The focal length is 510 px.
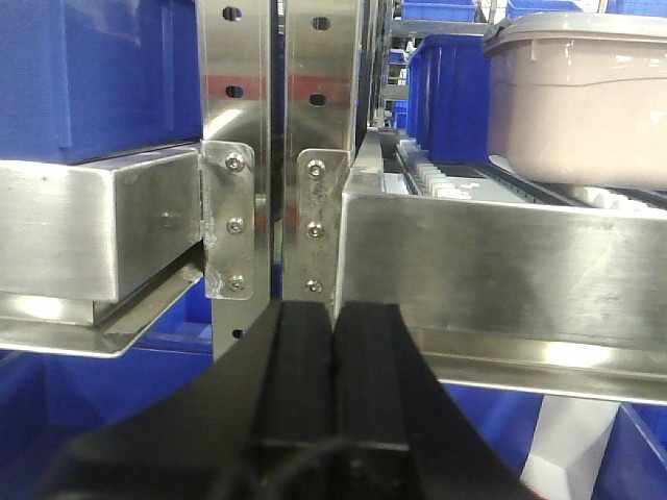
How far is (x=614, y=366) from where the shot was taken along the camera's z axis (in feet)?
0.837

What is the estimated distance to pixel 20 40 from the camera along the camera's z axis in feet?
1.091

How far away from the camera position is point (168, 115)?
0.558 metres

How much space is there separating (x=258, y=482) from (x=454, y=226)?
0.615 ft

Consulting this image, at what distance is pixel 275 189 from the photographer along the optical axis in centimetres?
37.2

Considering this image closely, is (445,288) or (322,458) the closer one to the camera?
(322,458)

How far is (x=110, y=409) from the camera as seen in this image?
2.906ft

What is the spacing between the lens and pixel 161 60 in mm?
537

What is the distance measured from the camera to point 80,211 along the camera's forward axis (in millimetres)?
250

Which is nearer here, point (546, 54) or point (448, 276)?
point (448, 276)

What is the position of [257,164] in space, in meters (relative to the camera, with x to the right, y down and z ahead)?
(-0.045, -0.044, 0.364)

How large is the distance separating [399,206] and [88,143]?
10.41 inches

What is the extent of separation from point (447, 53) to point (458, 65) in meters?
0.022

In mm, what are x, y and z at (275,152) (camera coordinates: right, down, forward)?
(-32, -52, 361)

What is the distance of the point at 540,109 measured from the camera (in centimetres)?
46.3

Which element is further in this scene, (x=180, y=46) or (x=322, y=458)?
(x=180, y=46)

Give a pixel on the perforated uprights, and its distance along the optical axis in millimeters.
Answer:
(233, 117), 356 millimeters

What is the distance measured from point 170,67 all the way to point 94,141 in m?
0.191
